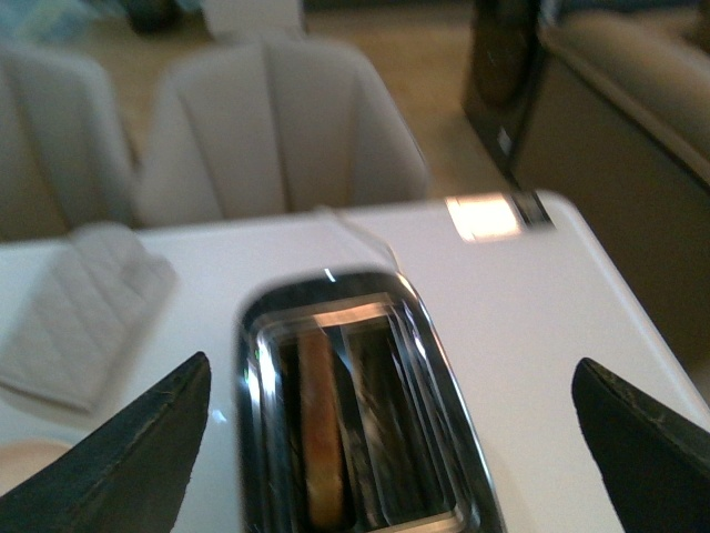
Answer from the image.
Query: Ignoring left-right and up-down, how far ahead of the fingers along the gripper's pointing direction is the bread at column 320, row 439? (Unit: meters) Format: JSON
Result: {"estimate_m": 0.107}
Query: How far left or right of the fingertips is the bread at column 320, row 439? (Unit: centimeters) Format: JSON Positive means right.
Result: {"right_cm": -3.0}
